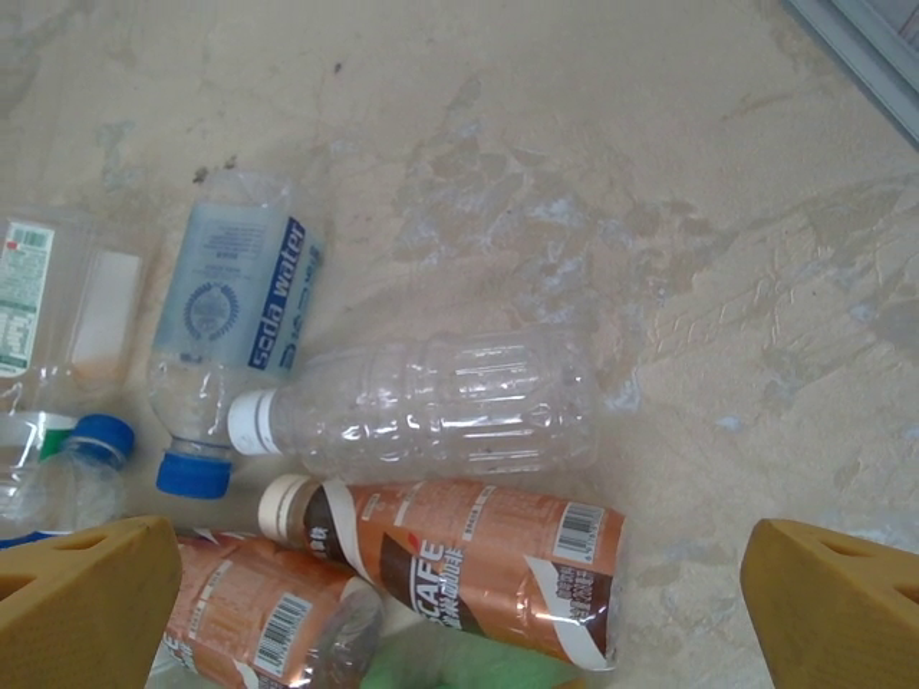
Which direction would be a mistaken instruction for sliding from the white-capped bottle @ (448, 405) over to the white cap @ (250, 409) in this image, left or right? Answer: right
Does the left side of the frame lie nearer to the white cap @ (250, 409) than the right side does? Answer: yes
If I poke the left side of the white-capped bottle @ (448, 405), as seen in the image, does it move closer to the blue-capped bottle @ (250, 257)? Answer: no
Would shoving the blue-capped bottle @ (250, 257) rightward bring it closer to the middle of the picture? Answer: yes
